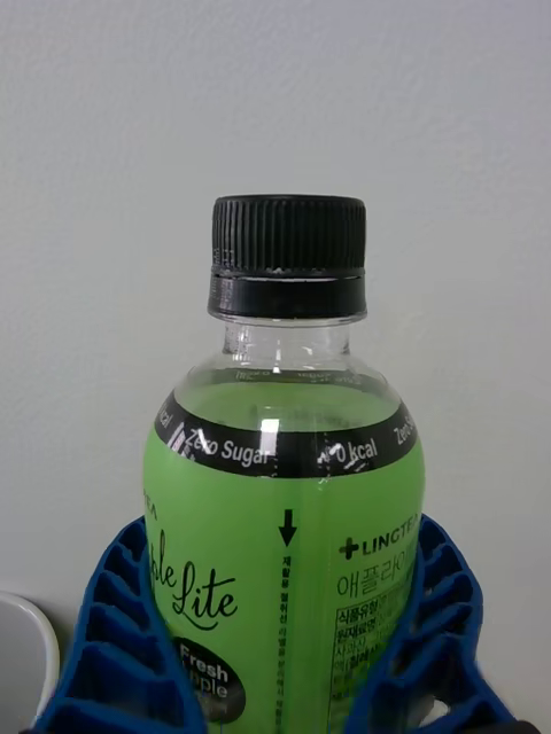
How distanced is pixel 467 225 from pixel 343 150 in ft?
0.179

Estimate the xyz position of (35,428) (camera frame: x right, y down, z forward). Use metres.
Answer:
(-0.113, 0.029, 0.212)

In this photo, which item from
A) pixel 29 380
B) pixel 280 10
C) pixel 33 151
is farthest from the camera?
pixel 29 380

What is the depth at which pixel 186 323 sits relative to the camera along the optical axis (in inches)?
7.60

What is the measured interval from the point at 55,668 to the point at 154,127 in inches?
10.26

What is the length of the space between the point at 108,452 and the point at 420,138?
18.7 cm

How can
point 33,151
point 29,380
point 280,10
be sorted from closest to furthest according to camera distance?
point 280,10, point 33,151, point 29,380

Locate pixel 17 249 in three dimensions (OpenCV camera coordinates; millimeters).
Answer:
(-110, -51, 192)

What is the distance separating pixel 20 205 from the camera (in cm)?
18.7

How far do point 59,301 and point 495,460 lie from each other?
0.649 ft

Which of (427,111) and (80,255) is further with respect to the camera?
(80,255)

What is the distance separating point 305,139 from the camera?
0.170m

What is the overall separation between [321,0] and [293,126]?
41 millimetres

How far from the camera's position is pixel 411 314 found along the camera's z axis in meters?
0.178

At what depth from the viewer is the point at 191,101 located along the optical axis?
17.1cm

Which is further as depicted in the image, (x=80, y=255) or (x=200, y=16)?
(x=80, y=255)

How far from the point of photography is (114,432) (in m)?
0.208

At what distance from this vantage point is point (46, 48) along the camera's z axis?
0.172 m

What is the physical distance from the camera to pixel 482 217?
0.167 metres

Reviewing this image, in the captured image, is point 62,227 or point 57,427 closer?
point 62,227

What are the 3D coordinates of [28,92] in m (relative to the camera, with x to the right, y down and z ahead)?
(-0.097, -0.109, 0.176)

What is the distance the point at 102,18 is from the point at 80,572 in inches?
9.89

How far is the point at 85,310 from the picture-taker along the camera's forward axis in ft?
0.641
